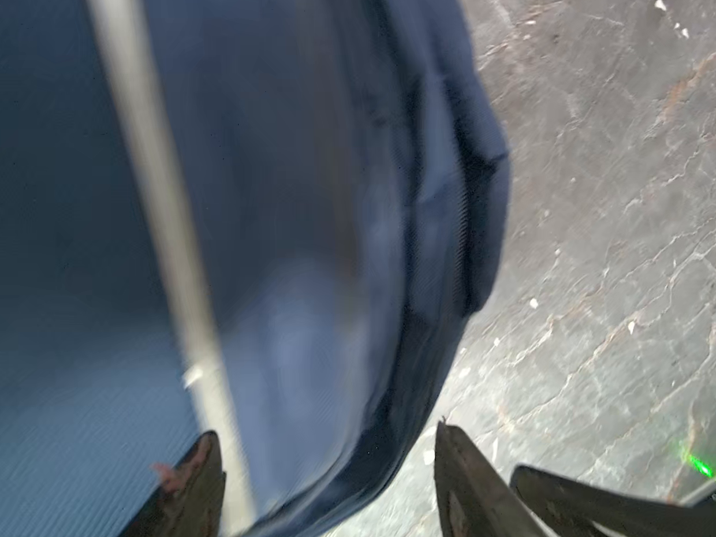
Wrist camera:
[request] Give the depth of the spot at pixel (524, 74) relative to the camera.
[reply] 0.216 meters
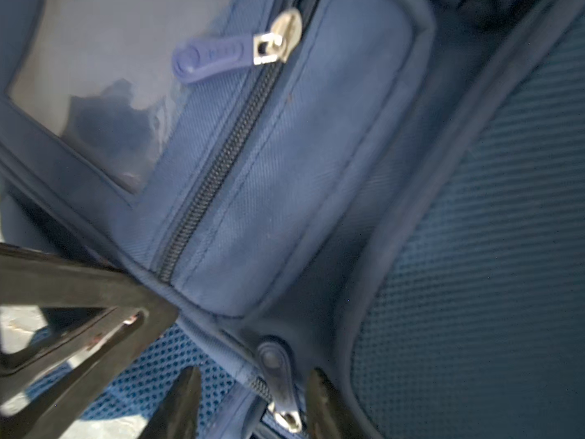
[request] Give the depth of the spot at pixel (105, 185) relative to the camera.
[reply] 0.112 meters
